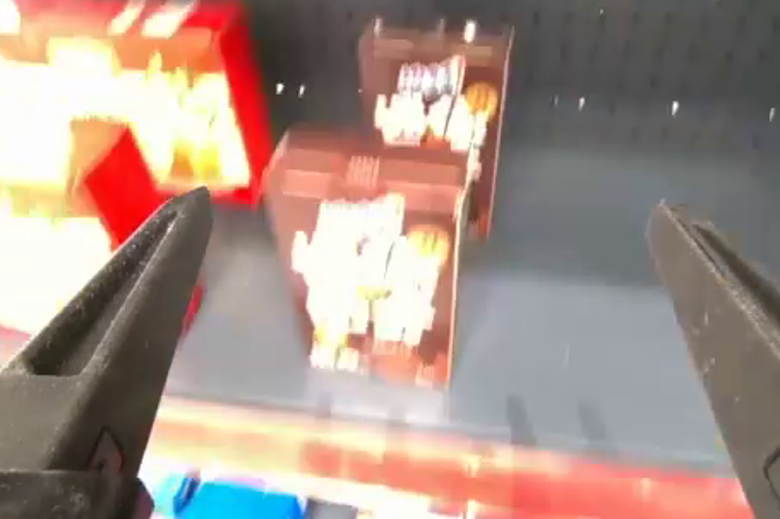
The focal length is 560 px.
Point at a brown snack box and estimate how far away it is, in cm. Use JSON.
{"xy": [432, 72], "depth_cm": 34.1}
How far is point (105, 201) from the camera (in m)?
0.31
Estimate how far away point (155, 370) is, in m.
0.10
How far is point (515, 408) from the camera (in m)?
0.34
